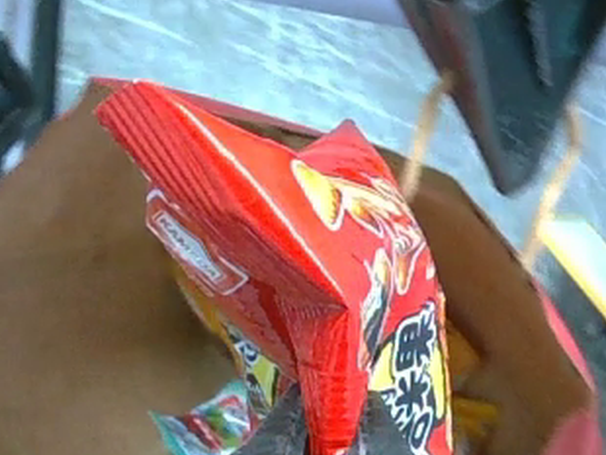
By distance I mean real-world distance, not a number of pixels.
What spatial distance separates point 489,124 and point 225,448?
28.7 centimetres

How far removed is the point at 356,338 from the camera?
0.377ft

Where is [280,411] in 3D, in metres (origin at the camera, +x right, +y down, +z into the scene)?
(-0.004, 0.030, 0.124)

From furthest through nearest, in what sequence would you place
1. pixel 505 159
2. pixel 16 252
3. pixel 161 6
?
pixel 161 6
pixel 16 252
pixel 505 159

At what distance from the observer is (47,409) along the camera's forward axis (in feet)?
1.410

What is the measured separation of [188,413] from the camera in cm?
47.4

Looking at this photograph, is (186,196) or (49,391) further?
(49,391)

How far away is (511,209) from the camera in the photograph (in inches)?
26.89

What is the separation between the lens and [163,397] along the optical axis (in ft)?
1.562

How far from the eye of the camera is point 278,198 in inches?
4.42

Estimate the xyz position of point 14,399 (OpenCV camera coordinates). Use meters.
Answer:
(-0.154, 0.093, 0.417)

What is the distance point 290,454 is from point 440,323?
0.274ft

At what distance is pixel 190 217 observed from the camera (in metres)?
0.116

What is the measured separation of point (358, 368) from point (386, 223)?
38 millimetres

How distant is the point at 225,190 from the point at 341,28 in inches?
25.99

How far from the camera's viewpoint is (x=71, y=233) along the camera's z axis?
1.370 ft

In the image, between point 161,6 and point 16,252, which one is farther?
point 161,6

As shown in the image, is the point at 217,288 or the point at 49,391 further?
the point at 49,391

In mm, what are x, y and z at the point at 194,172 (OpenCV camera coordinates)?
(-15, -7, 110)

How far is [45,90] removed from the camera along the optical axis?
607 millimetres

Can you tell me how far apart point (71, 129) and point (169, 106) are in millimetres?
249

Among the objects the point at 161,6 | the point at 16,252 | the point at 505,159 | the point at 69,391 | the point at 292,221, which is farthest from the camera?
the point at 161,6

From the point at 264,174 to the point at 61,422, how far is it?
36.3 centimetres
